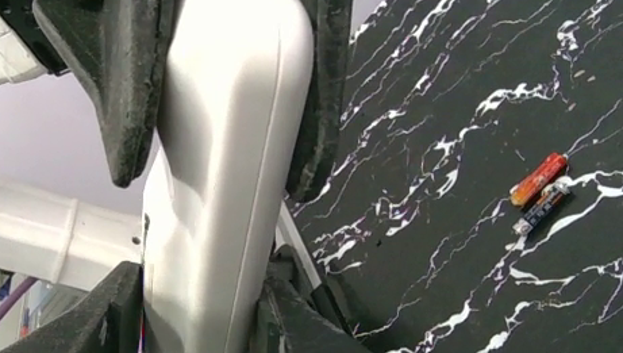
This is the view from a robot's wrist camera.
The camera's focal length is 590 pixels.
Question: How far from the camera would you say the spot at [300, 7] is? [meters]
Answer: roughly 0.088 m

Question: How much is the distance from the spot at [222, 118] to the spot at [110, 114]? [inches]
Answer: roughly 0.9 in

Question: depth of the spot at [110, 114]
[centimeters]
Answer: roughly 9.7 cm

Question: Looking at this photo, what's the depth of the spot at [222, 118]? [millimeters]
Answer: roughly 86 mm

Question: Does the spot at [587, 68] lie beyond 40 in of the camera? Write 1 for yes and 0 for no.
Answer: 0

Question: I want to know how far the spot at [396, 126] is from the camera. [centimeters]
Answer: roughly 56.8 cm

